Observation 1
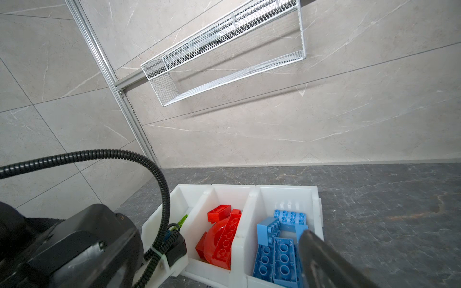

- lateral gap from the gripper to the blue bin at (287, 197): Right: 14.1 centimetres
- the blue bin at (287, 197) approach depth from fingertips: 18.8 centimetres
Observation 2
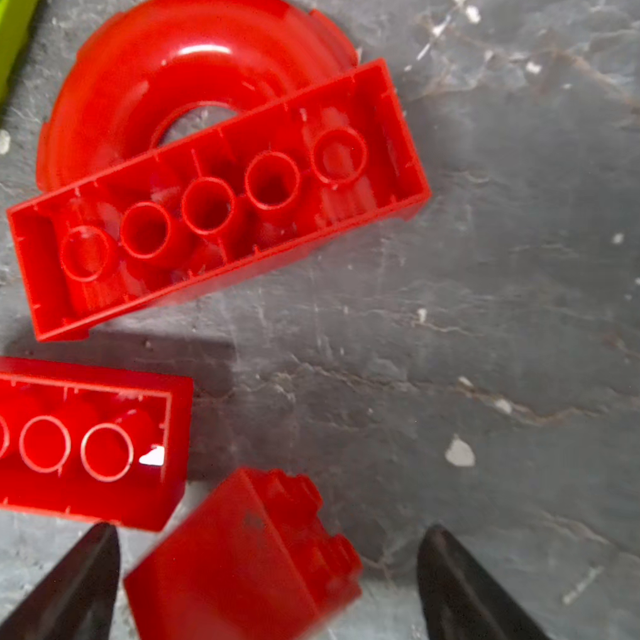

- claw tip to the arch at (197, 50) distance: 11.4 centimetres
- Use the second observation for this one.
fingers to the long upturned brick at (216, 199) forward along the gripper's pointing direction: 4.2 centimetres
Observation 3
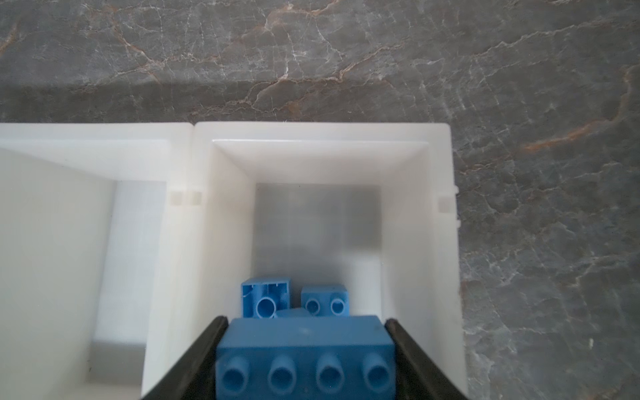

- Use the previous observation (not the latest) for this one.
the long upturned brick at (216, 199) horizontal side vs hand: Left
